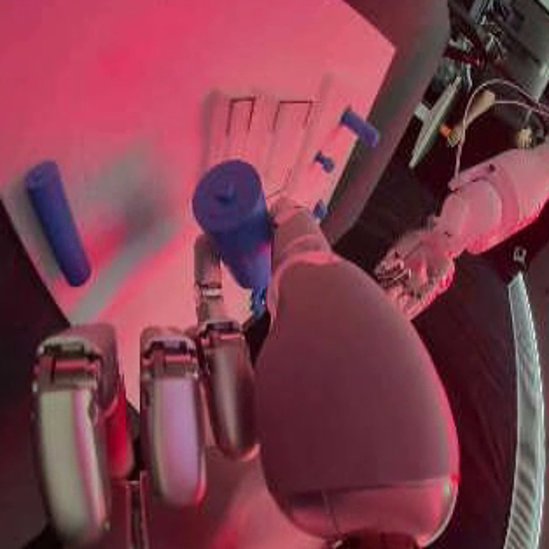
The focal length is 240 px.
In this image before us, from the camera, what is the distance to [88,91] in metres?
0.066

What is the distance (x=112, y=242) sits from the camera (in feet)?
0.377

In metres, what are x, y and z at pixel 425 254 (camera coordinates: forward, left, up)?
(0.358, -0.257, 0.032)

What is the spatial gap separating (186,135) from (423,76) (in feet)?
1.951

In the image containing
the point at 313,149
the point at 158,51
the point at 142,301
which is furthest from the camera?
the point at 313,149

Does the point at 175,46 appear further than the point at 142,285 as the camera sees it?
No

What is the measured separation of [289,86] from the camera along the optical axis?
6.22 inches

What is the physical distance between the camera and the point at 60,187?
65 millimetres

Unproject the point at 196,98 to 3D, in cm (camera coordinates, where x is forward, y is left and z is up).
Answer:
(11.0, 4.0, 7.6)

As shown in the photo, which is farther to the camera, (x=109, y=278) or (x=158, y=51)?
(x=109, y=278)

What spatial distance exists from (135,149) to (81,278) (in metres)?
0.057

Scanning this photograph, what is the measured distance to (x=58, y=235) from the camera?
0.072 m

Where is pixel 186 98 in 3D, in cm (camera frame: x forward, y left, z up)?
(10.6, 4.4, 7.4)

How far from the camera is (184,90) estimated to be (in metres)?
0.102

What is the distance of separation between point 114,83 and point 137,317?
138 millimetres

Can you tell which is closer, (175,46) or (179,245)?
(175,46)

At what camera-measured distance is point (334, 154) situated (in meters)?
0.289

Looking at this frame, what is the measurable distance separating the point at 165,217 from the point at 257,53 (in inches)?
3.94

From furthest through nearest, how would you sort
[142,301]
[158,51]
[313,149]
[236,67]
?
[313,149] > [142,301] > [236,67] > [158,51]

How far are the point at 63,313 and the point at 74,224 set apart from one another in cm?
6.2

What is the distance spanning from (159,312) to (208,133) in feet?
0.412

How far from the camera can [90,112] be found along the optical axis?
0.234ft

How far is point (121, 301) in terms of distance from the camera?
5.66 inches
